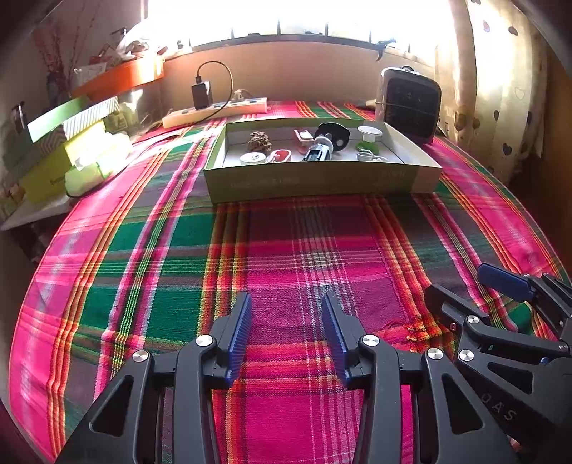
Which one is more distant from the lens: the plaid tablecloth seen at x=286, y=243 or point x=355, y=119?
Probably point x=355, y=119.
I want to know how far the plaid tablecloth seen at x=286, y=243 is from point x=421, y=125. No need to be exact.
About 33 cm, straight-line.
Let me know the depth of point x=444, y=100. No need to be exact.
It's 40 cm away.
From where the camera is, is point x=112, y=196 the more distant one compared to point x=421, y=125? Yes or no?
No.
